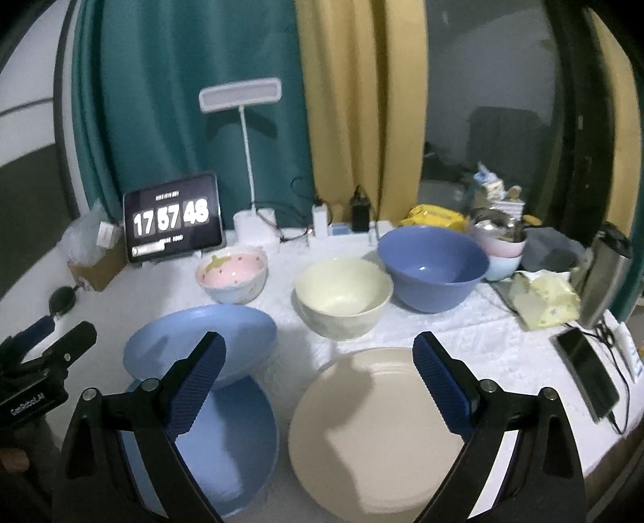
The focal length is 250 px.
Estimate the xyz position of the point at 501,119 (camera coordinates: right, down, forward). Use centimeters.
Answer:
(63.8, -50.0, 57.5)

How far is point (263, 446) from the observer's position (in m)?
0.172

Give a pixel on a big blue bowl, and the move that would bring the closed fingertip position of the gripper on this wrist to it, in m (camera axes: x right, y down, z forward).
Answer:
(432, 269), offset (0.183, -0.025, 0.241)

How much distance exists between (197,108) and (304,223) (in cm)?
37.5

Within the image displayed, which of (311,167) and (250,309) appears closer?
(250,309)

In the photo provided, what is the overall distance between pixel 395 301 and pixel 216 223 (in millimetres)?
391

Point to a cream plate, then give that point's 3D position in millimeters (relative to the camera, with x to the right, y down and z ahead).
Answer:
(370,434), at (50, 167, 193)

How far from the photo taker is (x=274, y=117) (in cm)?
46.7

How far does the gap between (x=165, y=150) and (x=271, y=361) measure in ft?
1.727

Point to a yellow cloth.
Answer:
(543, 297)

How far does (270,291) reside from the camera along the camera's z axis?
1.281ft

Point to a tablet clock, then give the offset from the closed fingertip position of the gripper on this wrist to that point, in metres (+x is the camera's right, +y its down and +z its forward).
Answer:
[173, 219], offset (-0.321, -0.131, 0.343)

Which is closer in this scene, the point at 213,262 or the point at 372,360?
the point at 372,360

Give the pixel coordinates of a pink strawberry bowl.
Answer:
(234,277)

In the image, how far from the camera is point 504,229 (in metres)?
0.341

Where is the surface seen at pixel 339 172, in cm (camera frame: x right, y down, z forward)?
(4.2, -18.3, 48.0)

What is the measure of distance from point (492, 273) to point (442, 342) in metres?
0.158

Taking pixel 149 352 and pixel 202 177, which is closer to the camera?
pixel 149 352

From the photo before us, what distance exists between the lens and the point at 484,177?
42.8cm

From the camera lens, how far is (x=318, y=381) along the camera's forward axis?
22.1cm

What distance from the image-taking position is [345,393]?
226 mm

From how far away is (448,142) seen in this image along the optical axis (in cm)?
62.9

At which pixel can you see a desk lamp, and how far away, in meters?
[249,161], 0.451 meters
